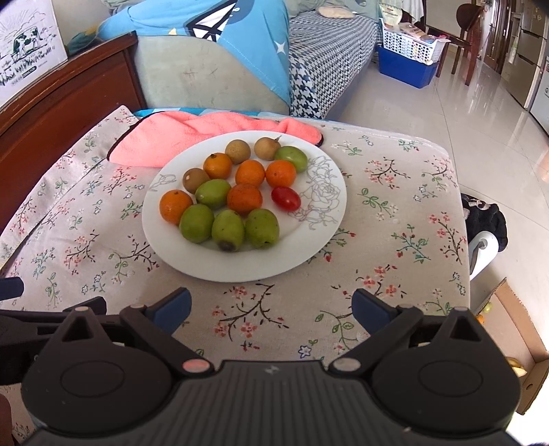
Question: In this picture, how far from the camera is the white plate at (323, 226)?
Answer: 214 mm

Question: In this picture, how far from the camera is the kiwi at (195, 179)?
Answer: 238 mm

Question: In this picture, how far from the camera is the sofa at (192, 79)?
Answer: 387 mm

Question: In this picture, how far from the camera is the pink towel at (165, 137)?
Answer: 309 mm

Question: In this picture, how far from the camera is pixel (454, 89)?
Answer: 1328 mm

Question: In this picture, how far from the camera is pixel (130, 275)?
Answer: 209 mm

